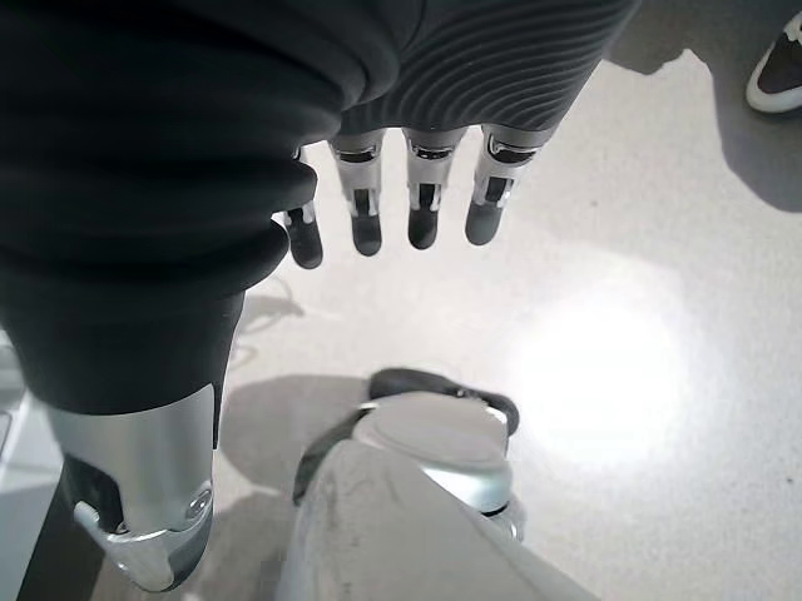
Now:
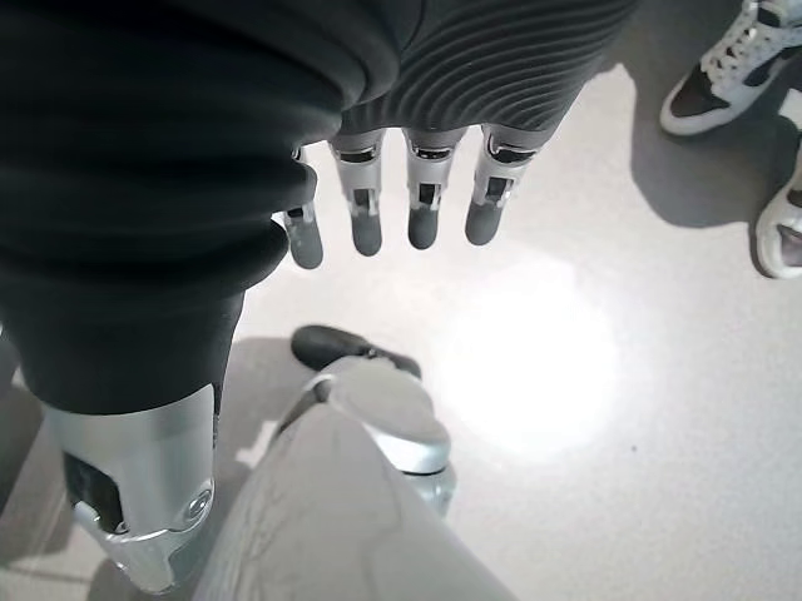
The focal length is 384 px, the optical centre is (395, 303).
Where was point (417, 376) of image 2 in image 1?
[511, 414]
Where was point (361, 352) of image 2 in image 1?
[446, 392]
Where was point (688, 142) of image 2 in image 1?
[786, 119]
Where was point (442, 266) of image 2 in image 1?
[524, 289]
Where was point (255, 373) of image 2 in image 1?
[334, 427]
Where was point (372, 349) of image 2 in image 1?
[461, 390]
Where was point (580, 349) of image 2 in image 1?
[703, 367]
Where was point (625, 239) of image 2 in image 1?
[734, 234]
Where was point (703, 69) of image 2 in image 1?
[792, 38]
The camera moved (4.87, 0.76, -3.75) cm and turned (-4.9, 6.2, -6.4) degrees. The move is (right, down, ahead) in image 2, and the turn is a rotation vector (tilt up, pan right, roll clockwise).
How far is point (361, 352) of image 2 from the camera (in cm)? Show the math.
In image 1: (446, 392)
Lens distortion: small
Corrected for the turn = (446, 392) rotated by (4.9, -6.2, 6.4) degrees = (396, 360)
Parallax in x = 396 - 361 = 35 px
Pixels from centre = 396 - 395 = 1 px
Depth = (focal length * move right - pixels from centre * move ahead) / parallax = (384 * 4.87 - 1 * (-3.75)) / 35 = (1870.08 - (-3.75)) / 35 = 1873.83 / 35 = 53.5 cm
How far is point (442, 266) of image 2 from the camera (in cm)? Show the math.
In image 1: (524, 289)
Lens distortion: small
Corrected for the turn = (524, 289) rotated by (4.9, -6.2, 6.4) degrees = (482, 269)
Parallax in x = 482 - 442 = 40 px
Pixels from centre = 482 - 395 = 87 px
Depth = (focal length * move right - pixels from centre * move ahead) / parallax = (384 * 4.87 - 87 * (-3.75)) / 40 = (1870.08 - (-326.25)) / 40 = 2196.33 / 40 = 54.9 cm
